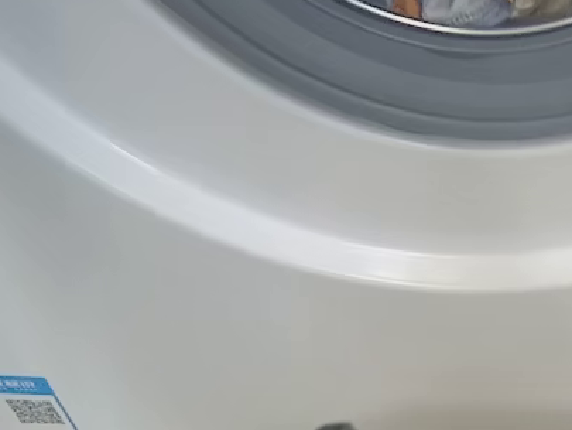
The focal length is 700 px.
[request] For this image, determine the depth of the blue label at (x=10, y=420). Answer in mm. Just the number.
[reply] 462
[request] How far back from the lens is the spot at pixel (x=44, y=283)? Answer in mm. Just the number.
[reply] 377
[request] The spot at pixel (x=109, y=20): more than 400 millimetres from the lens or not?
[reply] no
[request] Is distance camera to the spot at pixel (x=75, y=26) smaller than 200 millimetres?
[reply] no
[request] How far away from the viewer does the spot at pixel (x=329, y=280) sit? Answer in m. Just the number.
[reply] 0.353
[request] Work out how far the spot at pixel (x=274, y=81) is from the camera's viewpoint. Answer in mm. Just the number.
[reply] 308
